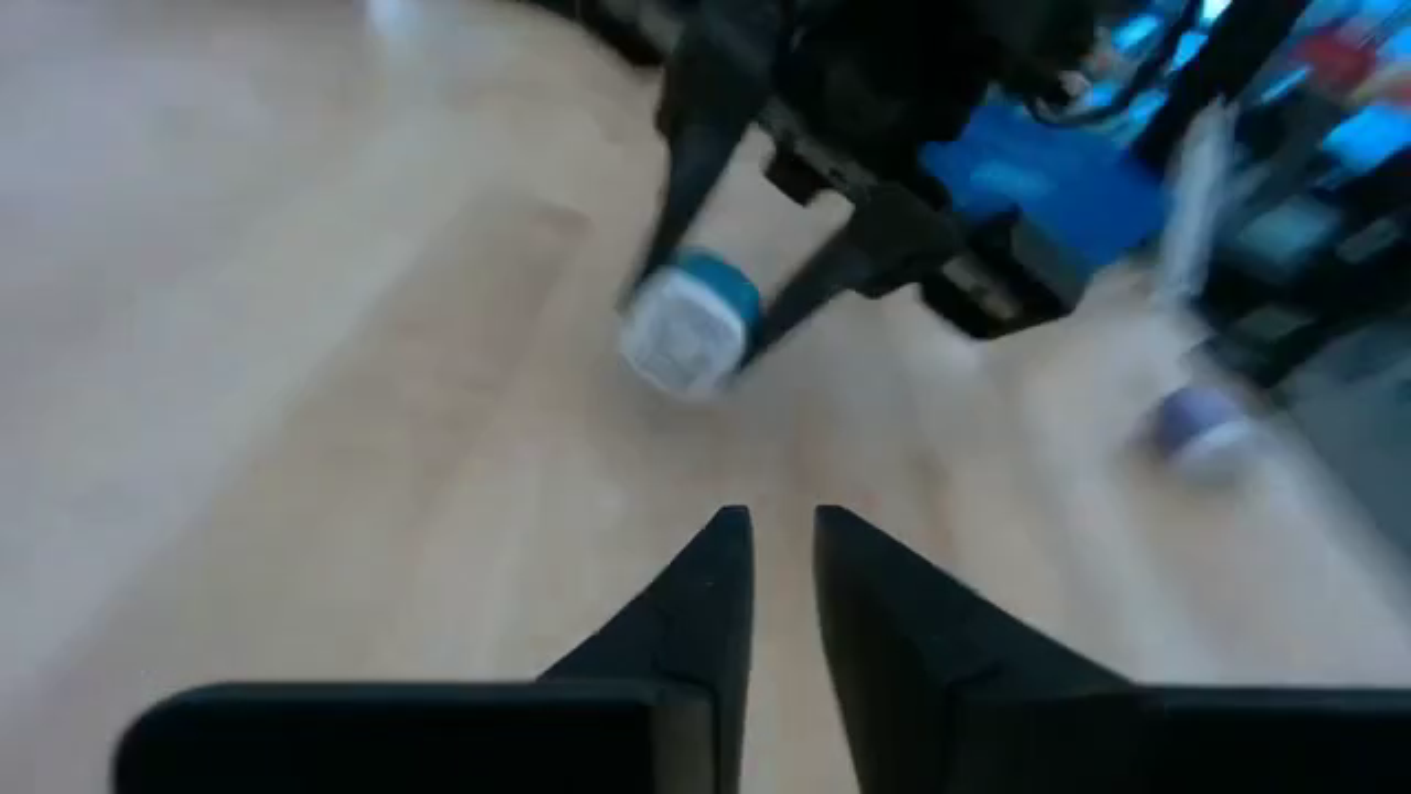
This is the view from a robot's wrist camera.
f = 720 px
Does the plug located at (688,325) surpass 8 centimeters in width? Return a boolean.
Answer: False
